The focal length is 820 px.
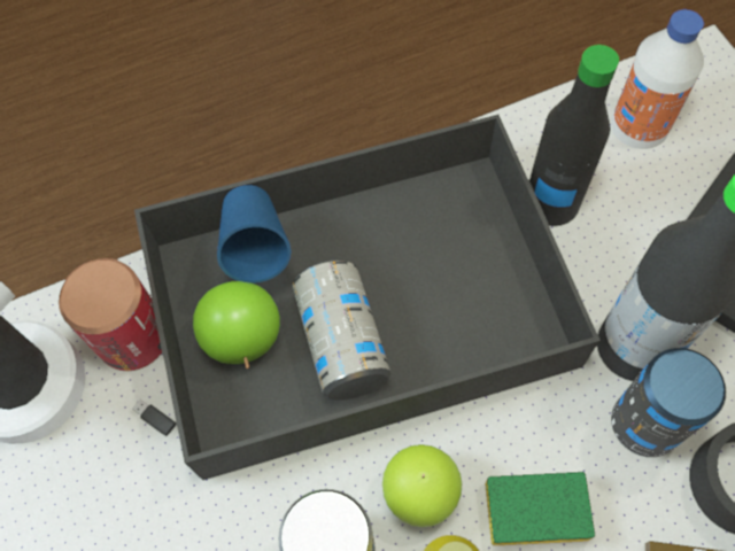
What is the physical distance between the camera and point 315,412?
0.788 meters

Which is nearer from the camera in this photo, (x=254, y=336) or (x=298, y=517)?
(x=298, y=517)

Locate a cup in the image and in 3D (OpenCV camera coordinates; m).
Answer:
(252, 243), at (-0.115, -0.031, 0.815)

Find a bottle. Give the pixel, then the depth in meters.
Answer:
(659, 83), 0.810 meters

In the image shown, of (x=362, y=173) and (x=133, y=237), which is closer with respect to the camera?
(x=362, y=173)

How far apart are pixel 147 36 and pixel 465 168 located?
1.526 meters

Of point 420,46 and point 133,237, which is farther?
point 420,46

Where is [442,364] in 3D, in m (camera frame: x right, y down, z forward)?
(0.074, 0.087, 0.805)

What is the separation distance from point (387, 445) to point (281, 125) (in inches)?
54.31

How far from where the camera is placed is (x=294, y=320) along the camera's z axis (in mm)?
829

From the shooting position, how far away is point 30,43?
85.24 inches

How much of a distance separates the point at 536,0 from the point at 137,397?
5.735 feet

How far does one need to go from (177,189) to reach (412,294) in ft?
4.086

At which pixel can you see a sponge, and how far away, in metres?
(539, 509), 0.722 metres

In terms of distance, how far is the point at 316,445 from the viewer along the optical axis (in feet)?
2.536

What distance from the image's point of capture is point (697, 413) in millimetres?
656

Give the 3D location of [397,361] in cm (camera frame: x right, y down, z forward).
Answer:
(3.0, 8.4, 80.8)

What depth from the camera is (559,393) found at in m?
0.792

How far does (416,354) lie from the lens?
810mm

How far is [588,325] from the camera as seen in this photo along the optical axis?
74.1 centimetres

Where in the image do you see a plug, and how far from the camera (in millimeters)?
(154, 418), 783 millimeters
